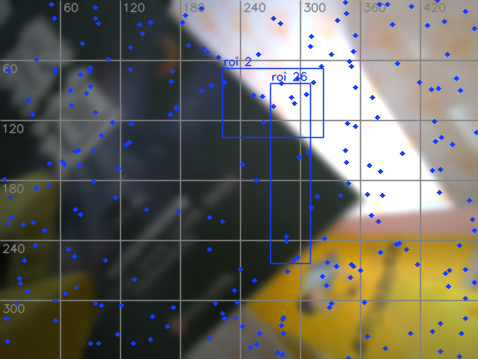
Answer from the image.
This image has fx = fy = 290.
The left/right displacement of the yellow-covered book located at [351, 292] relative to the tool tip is 4 inches to the right.
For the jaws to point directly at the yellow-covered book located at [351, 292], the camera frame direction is down.
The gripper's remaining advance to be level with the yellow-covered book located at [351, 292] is 6 inches.
